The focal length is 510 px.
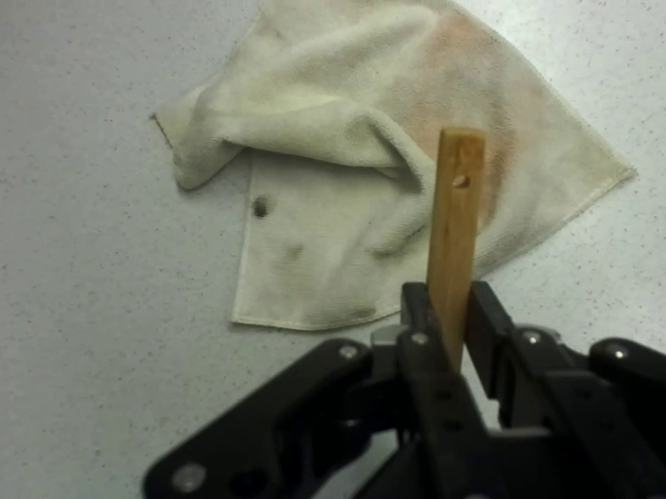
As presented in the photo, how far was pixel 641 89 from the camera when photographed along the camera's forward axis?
32.2 cm

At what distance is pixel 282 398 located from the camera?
0.104m

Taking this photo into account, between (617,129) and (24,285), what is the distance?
0.431 meters

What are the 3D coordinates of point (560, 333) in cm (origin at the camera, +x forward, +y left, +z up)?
(31.6, -14.3, -5.3)

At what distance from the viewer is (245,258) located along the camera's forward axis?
35.7cm

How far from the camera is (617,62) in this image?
12.84 inches

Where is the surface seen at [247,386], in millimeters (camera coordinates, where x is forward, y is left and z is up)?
(350, 58, -94)

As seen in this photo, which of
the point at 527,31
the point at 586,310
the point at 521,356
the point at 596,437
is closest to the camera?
the point at 596,437

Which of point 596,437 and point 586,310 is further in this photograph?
point 586,310

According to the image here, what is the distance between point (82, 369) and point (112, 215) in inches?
4.46

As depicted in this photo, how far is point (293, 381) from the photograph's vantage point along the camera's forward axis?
110mm

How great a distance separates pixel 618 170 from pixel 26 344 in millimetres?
429

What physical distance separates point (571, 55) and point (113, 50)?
1.091 feet

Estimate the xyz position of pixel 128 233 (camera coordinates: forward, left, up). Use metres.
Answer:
(0.377, 0.149, 0.012)

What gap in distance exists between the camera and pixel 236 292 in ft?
1.173

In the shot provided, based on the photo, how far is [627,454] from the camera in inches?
3.09

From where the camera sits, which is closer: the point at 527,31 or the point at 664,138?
the point at 664,138

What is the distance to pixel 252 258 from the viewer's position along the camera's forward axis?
0.357 m

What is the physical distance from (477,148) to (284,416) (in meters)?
0.099

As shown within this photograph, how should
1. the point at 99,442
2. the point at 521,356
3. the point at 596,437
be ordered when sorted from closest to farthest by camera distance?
the point at 596,437 < the point at 521,356 < the point at 99,442

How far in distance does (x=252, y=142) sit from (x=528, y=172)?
173 millimetres

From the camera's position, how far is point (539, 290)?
32.1 centimetres
